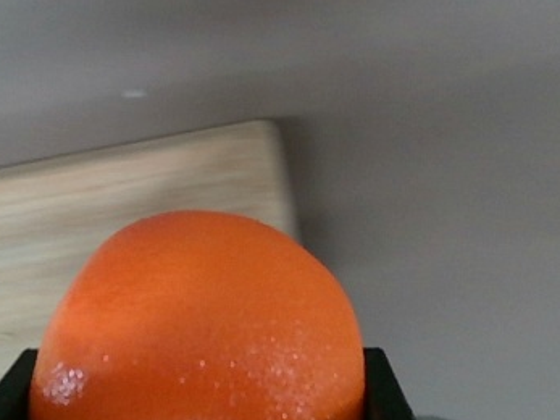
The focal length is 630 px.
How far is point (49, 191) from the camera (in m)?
0.24
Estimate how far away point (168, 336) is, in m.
0.12
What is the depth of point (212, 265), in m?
0.13
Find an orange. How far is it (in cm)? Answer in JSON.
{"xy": [199, 370], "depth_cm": 11.8}
